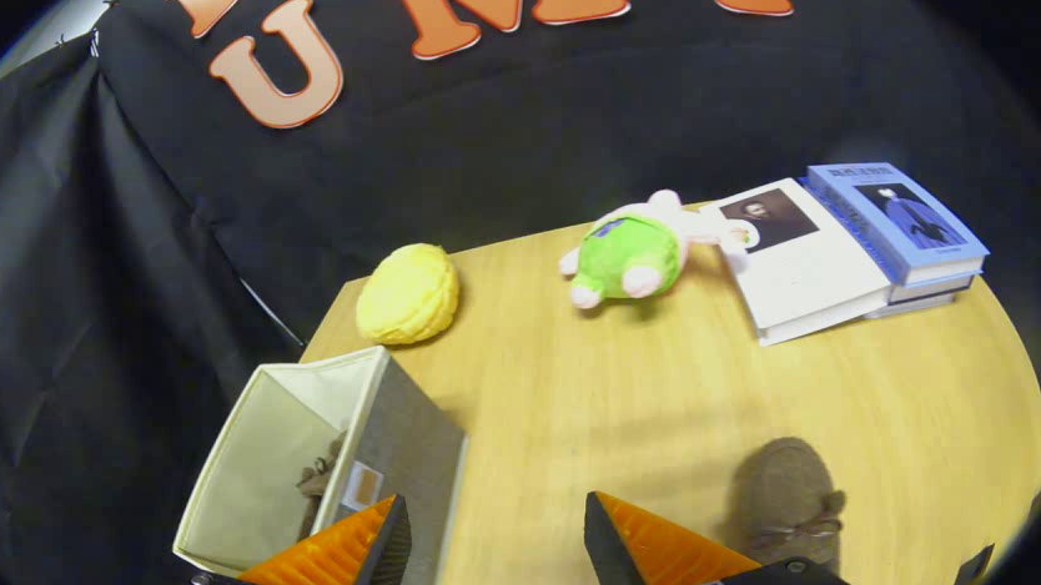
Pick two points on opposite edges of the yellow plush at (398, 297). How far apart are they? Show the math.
True span ≈ 15.6 cm
Edges: (355, 309), (460, 282)
Apparent span = √((460 − 355)² + (309 − 282)²) = 108 px
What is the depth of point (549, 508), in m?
0.345
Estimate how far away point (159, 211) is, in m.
0.659
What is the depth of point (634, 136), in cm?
57.7
